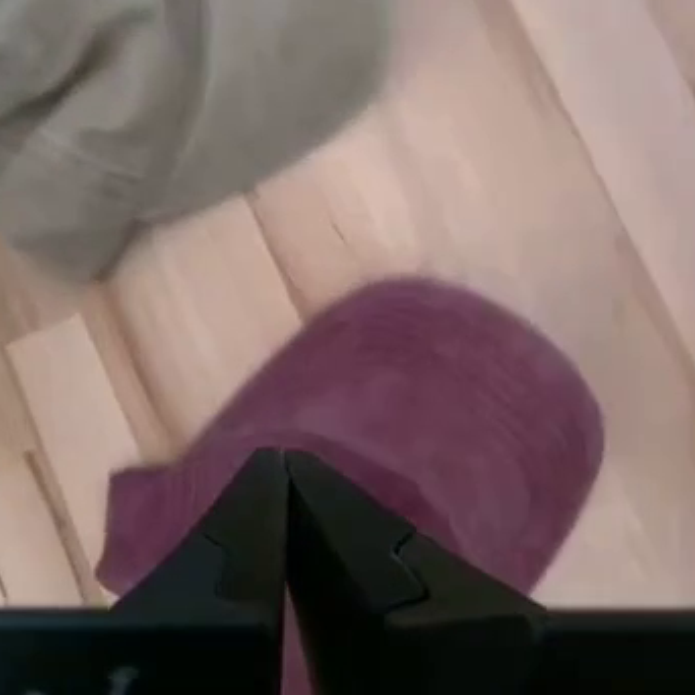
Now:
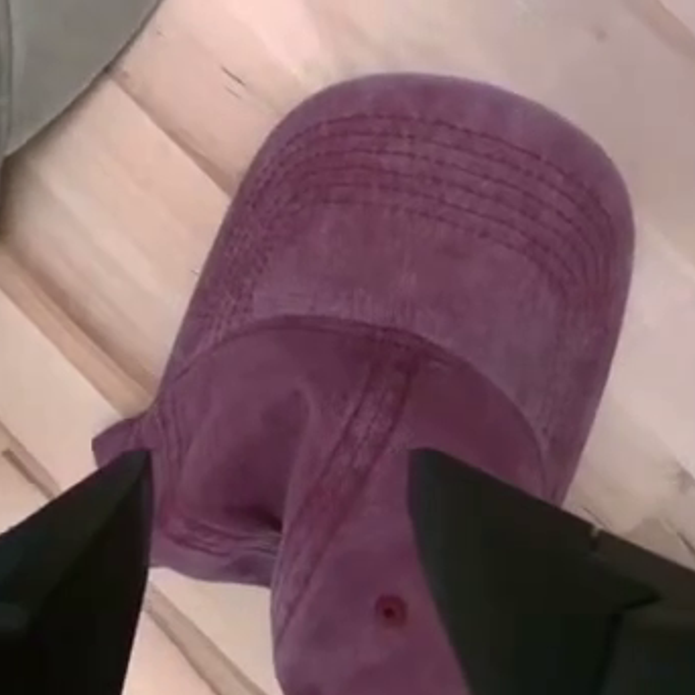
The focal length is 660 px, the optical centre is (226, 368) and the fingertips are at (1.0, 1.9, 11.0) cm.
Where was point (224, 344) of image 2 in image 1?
[264, 438]
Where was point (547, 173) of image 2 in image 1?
[554, 406]
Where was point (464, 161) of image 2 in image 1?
[497, 374]
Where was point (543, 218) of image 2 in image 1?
[540, 437]
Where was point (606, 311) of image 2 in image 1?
[561, 521]
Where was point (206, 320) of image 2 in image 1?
[253, 412]
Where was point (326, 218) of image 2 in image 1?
[379, 375]
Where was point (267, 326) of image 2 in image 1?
[304, 438]
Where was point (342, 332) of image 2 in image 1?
[361, 464]
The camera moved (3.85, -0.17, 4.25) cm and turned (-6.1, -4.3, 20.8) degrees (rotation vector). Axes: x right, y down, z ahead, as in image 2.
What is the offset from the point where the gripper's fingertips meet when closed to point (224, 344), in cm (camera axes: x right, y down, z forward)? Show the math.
Same point in image 1: (264, 438)
Lens distortion: small
Without the rotation = (264, 438) rotated by (6.1, 4.3, -20.8) degrees = (323, 342)
Parallax in x = 323 − 224 = 99 px
Pixels from centre = 323 − 226 = 97 px
Depth = (focal length × move right − pixels from centre × move ahead) ÷ parallax = (660 × 3.85 − 97 × 4.25) ÷ 99 = (2541 − 412.25) ÷ 99 = 2128.75 ÷ 99 = 21.5 cm
Right of the camera = (x − centre x) × depth ÷ focal length = (224 − 226) × 21.5 ÷ 660 = -0.1 cm
Down from the camera = (y − centre y) × depth ÷ focal length = (344 − 368) × 21.5 ÷ 660 = -0.8 cm
From the fingertips = (right, down, depth) − fingertips = (-0.1, -0.8, 21.5) − (1.0, 1.9, 11.0) = (-1.1, -2.7, 10.5) cm
Between the fingers? no
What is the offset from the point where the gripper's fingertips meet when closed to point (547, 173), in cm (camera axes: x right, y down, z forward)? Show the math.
Same point in image 1: (554, 406)
Lens distortion: small
Without the rotation = (554, 406) rotated by (6.1, 4.3, -20.8) degrees = (599, 203)
Parallax in x = 599 − 547 = 52 px
Pixels from centre = 599 − 226 = 373 px
Depth = (focal length × move right − pixels from centre × move ahead) ÷ parallax = (660 × 3.85 − 373 × 4.25) ÷ 52 = (2541 − 1585.25) ÷ 52 = 955.75 ÷ 52 = 18.4 cm
Right of the camera = (x − centre x) × depth ÷ focal length = (547 − 226) × 18.4 ÷ 660 = 8.9 cm
Down from the camera = (y − centre y) × depth ÷ focal length = (173 − 368) × 18.4 ÷ 660 = -5.4 cm
From the fingertips = (right, down, depth) − fingertips = (8.9, -5.4, 18.4) − (1.0, 1.9, 11.0) = (7.9, -7.3, 7.4) cm
Between the fingers? no
